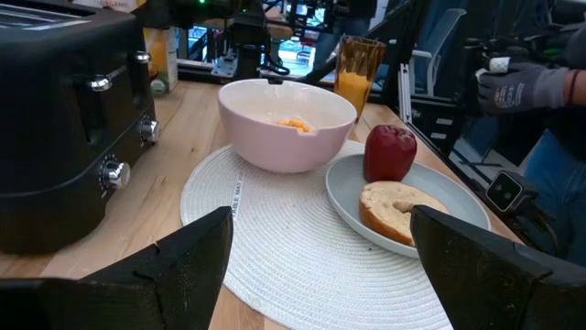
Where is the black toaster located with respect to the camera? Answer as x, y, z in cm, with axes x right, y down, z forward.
[-17.6, -3.0, 23.9]

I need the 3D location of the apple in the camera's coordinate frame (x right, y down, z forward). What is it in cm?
[11.9, -3.2, 36.9]

